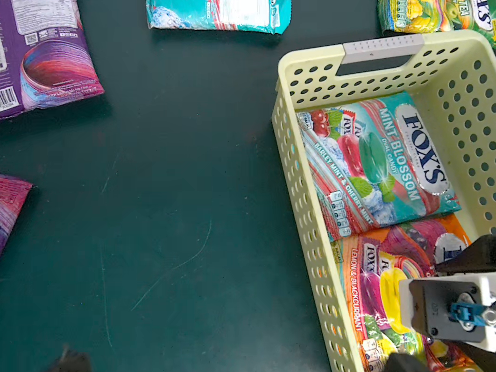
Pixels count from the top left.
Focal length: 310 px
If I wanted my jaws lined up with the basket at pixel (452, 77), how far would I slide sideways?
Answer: Right by 0.228 m.
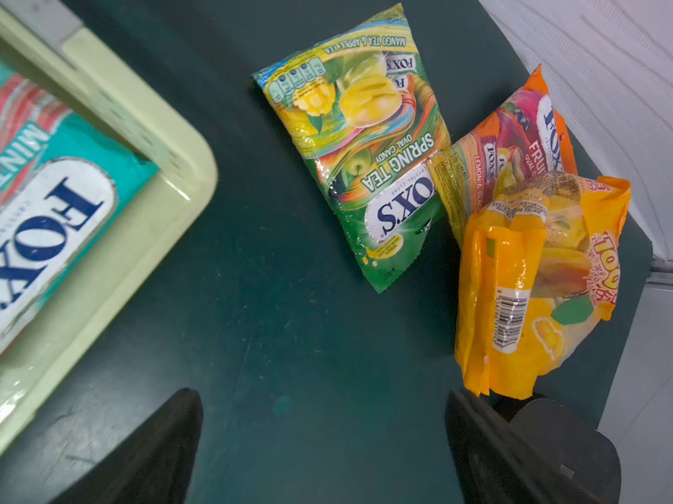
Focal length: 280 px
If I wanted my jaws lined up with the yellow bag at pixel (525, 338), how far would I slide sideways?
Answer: Right by 0.155 m.
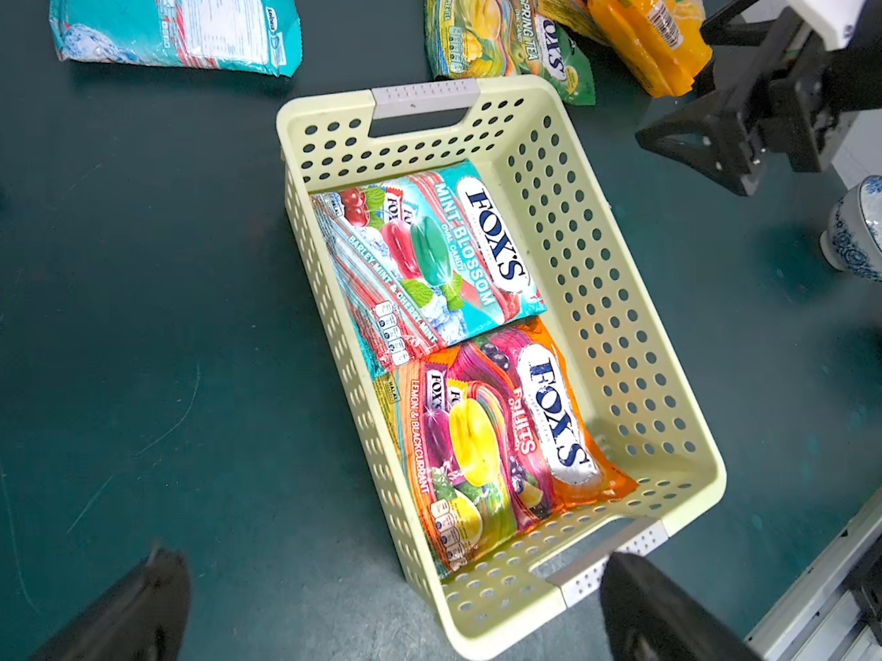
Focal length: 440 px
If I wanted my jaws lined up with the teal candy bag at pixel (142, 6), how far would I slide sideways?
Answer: Left by 0.178 m.
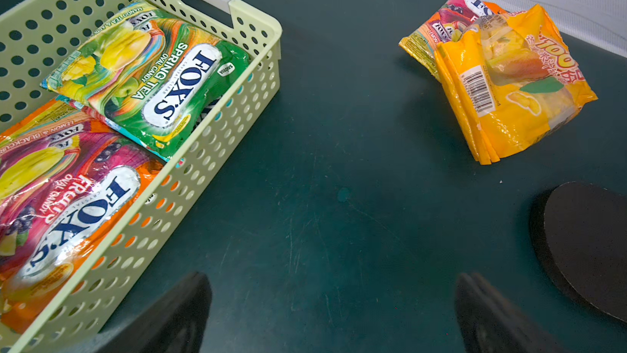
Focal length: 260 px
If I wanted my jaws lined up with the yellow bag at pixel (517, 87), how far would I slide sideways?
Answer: Right by 0.205 m.
